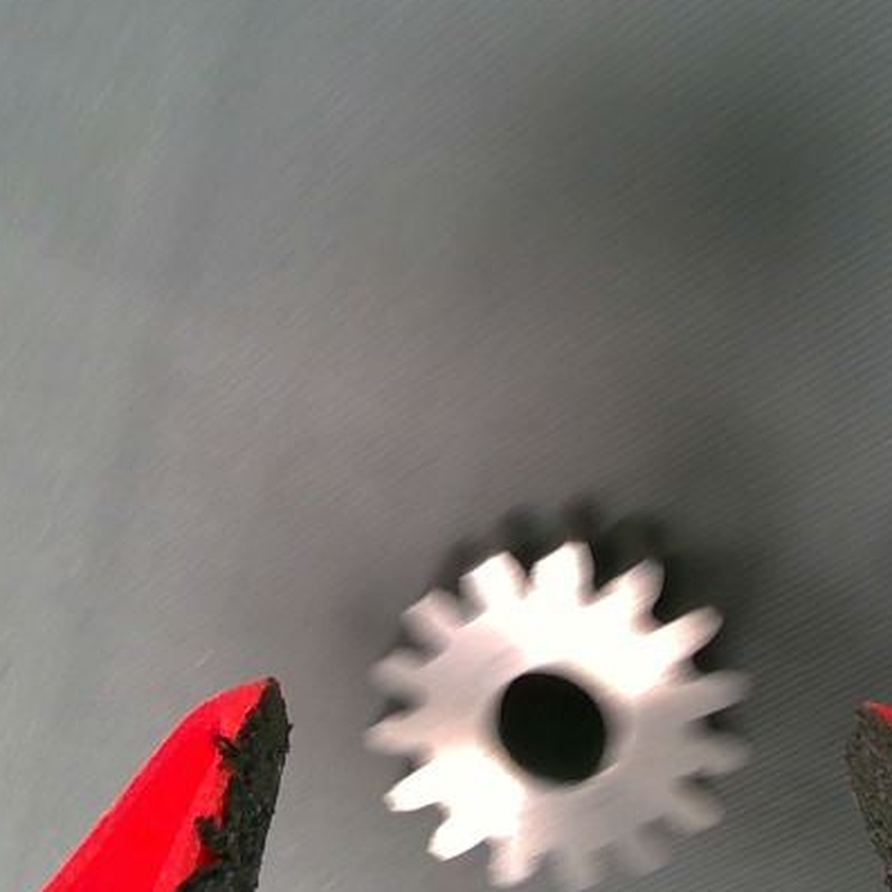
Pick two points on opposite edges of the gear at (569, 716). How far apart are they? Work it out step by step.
True span ~ 3.7 cm
Opposite edges: (380, 722), (710, 712)
Span in the image = sqrt((710 - 380)**2 + (722 - 712)**2) = 330 px
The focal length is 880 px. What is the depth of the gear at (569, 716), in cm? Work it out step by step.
Distance = focal length * true span / span in the image = 880 * 3.7 / 330 = 9.9 cm
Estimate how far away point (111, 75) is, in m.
0.109
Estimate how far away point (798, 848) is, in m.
0.122
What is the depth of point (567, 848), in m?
0.101
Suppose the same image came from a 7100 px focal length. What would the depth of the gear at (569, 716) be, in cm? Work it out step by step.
Distance = focal length * true span / span in the image = 7100 * 3.7 / 330 = 79.6 cm
